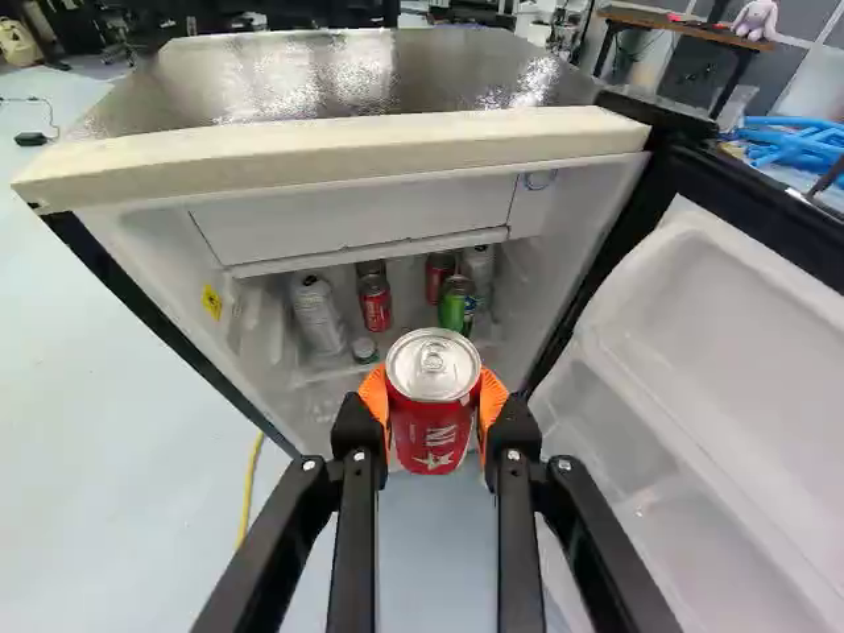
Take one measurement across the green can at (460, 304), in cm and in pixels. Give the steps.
Physical span ~ 6.1 cm
Edge pixels: (440, 301), (475, 307)
Span in the image = sqrt((475 - 440)**2 + (307 - 301)**2) = 36 px
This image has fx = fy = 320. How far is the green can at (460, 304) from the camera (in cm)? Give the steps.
Distance = focal length * physical span / span in the image = 320 * 6.1 / 36 = 54.2 cm
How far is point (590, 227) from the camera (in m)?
0.330
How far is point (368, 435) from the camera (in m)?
0.138
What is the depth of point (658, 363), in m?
0.298
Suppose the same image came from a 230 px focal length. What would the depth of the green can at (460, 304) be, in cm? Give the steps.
Distance = focal length * physical span / span in the image = 230 * 6.1 / 36 = 39.0 cm
